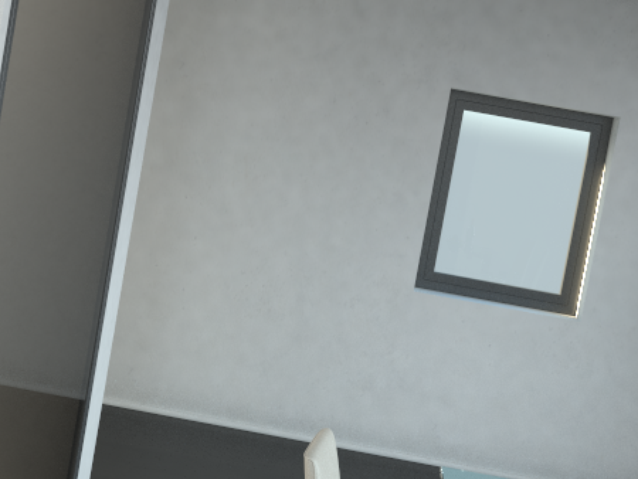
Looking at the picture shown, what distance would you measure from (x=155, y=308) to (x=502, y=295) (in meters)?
1.89

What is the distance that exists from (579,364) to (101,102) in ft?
11.5

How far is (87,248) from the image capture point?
431cm

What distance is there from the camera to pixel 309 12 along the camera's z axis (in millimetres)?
6603

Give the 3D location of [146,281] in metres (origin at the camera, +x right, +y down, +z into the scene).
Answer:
(-0.93, 0.22, 6.77)

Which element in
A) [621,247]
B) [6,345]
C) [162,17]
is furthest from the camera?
[621,247]

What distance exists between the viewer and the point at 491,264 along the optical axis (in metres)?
6.88

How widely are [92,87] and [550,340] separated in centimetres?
350

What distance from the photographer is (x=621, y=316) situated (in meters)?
6.66

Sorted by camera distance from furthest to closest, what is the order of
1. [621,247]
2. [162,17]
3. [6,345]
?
[621,247], [162,17], [6,345]

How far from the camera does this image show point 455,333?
22.0 ft

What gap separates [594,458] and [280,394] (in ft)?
5.63

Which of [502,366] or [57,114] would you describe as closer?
[57,114]

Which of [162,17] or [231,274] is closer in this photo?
[162,17]

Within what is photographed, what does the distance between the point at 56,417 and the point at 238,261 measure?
8.25 feet

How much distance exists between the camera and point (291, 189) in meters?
6.69

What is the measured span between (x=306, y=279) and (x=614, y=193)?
169 cm

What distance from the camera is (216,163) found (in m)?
6.70

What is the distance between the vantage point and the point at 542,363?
6699 millimetres

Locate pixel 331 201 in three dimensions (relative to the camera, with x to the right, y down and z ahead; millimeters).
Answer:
(64, -200, 6685)

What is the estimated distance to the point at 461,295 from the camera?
6894 millimetres

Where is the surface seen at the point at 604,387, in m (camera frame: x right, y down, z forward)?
(1.52, 0.79, 6.69)
